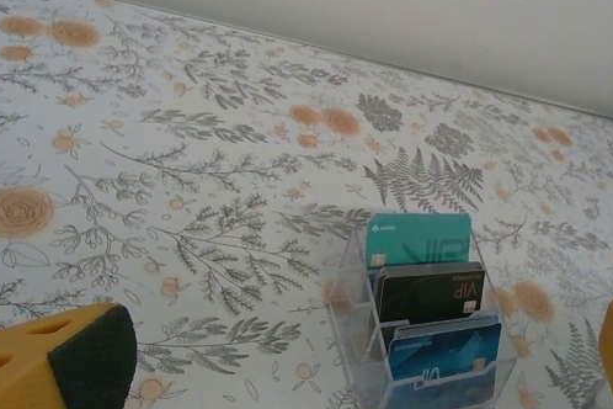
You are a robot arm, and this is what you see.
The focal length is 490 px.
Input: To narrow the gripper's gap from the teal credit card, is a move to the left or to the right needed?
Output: Right.
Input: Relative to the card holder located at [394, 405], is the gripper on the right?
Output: No.
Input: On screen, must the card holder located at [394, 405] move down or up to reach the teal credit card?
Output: Up.
